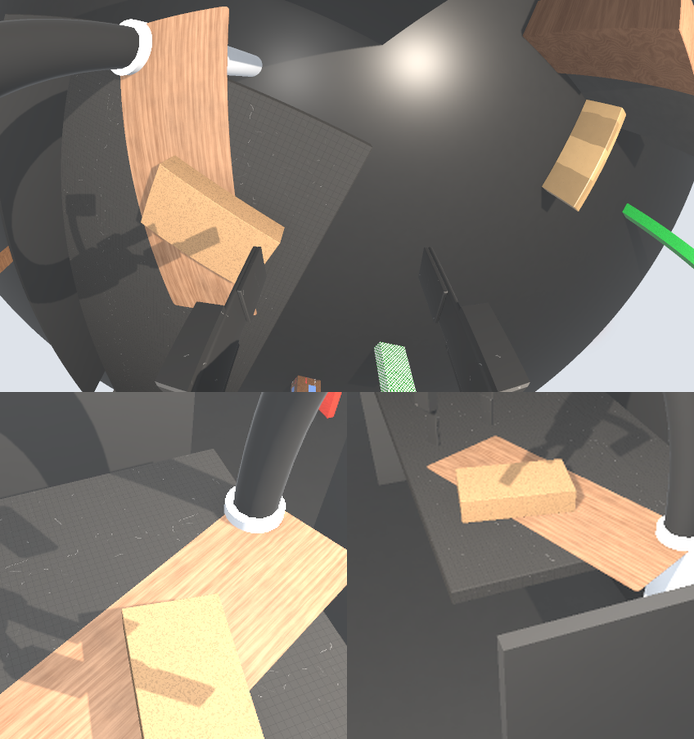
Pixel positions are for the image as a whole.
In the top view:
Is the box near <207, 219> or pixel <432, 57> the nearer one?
The closer one is the box near <207, 219>.
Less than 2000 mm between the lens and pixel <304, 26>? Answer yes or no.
Yes.
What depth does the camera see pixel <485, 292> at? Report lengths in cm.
About 152.6 cm from the camera.
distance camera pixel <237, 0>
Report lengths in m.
It's 0.831 m away.
